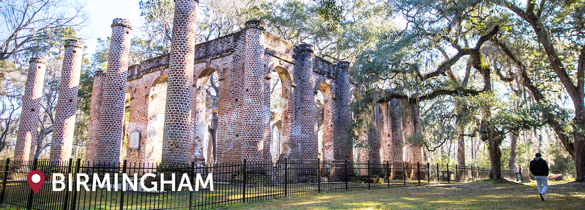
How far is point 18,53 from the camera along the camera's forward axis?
77.8ft

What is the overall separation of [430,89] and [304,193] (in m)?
9.89

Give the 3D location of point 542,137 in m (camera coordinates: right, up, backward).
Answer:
(13.81, -1.78, -20.48)

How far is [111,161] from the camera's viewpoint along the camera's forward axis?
1334cm

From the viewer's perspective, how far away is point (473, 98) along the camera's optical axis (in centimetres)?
1448

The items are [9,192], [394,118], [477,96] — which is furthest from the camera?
[394,118]

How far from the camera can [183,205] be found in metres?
8.19

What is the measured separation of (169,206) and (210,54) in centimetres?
971

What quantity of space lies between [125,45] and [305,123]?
27.5 ft

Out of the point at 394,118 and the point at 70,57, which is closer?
the point at 70,57

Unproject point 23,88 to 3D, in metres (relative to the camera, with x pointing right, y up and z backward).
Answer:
(-18.49, 1.11, -25.48)

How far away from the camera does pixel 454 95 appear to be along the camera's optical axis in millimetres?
16594

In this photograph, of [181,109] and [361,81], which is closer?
[181,109]

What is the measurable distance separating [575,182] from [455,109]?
5254 millimetres

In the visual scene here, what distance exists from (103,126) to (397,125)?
17541mm

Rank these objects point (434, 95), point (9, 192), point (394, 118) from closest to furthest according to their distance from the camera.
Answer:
1. point (9, 192)
2. point (434, 95)
3. point (394, 118)

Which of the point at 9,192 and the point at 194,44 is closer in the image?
the point at 9,192

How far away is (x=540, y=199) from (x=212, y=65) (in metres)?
13.2

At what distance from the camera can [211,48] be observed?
56.1ft

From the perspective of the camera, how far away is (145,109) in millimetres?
19375

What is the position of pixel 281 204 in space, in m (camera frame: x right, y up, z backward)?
(-0.28, -2.42, -9.02)

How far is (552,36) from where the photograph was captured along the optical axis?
14.5 meters

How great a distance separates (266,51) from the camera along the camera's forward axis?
16.1m
